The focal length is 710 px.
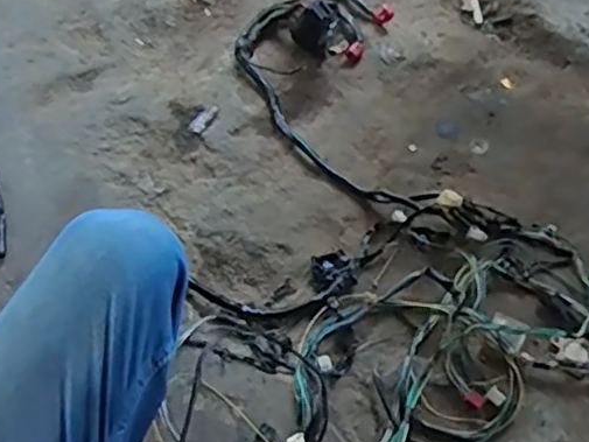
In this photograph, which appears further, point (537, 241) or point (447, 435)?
point (537, 241)

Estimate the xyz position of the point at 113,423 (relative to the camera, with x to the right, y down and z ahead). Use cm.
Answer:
(-13.4, 15.0, 51.0)

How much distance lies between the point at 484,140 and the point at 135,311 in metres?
0.70

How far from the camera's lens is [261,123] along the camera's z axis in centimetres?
104.7

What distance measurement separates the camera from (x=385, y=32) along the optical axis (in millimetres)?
1141

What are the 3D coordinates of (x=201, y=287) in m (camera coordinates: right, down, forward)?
(-0.120, 0.085, 0.899)

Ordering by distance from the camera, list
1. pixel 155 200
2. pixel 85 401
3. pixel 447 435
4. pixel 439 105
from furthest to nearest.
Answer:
1. pixel 439 105
2. pixel 155 200
3. pixel 447 435
4. pixel 85 401

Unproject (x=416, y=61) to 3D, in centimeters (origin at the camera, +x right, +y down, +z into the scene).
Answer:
(18.6, -24.3, 111.5)

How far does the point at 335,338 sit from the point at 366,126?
0.34m

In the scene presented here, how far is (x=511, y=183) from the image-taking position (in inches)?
40.51

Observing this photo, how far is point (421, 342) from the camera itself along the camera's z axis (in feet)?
2.91

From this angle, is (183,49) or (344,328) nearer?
(344,328)

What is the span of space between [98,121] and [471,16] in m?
0.62

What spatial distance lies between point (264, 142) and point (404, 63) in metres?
0.26

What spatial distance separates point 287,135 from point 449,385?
418mm

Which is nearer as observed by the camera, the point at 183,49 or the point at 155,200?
the point at 155,200

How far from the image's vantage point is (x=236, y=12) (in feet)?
3.81

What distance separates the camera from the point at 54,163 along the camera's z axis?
966 mm

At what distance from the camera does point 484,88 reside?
1.11 meters

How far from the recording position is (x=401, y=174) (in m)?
1.02

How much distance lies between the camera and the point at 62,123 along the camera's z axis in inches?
39.66

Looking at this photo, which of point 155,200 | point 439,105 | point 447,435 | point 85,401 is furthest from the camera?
point 439,105

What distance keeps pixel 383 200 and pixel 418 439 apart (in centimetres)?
33.4
